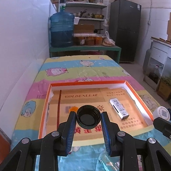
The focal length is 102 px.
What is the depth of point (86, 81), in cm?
38.0
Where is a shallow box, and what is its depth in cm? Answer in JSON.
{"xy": [130, 97], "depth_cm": 35.9}
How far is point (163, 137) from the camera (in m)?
0.21
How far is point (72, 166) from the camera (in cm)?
16.2
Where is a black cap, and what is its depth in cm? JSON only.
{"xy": [88, 118], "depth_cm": 12.4}
